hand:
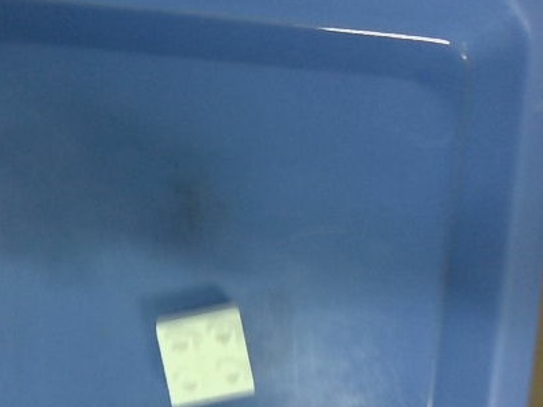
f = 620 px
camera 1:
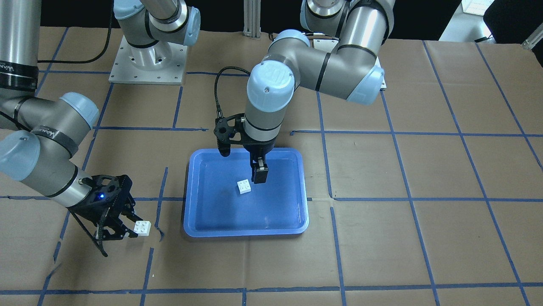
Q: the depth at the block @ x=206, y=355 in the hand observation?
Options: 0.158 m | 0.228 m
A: 0.228 m
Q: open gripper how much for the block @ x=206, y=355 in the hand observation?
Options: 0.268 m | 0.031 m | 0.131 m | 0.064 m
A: 0.031 m
